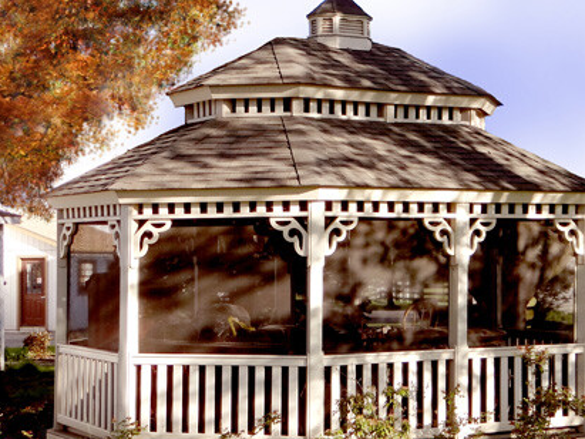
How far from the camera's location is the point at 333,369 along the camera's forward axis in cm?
985

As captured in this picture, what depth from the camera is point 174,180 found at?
9.78m

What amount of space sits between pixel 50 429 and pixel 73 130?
626 centimetres

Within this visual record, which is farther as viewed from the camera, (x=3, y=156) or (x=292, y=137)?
(x=3, y=156)

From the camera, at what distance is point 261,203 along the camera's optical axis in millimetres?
9836

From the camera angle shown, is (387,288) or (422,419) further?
(387,288)

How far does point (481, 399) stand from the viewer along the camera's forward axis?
35.5 feet

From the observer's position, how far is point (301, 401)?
10.5 m

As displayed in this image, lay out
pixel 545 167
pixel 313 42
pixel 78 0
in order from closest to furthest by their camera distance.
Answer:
pixel 545 167
pixel 313 42
pixel 78 0

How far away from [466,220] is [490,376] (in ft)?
5.92

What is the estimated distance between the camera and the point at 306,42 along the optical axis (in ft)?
44.8

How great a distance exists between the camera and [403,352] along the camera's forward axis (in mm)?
10015

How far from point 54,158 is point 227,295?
367cm

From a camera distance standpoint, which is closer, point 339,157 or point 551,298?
point 339,157

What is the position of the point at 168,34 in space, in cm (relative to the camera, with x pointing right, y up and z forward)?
(-244, 364, 1830)

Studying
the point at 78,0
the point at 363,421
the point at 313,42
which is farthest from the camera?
the point at 78,0

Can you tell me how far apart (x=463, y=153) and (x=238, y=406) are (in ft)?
13.8

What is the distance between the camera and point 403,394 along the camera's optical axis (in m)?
9.61

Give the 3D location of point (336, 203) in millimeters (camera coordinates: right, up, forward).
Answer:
(472, 174, 9833)

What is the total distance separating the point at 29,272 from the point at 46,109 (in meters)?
14.0

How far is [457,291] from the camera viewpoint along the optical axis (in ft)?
34.1

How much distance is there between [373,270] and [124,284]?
22.9ft

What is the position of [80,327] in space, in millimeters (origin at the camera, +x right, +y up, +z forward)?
(-6814, -3456, 29740)
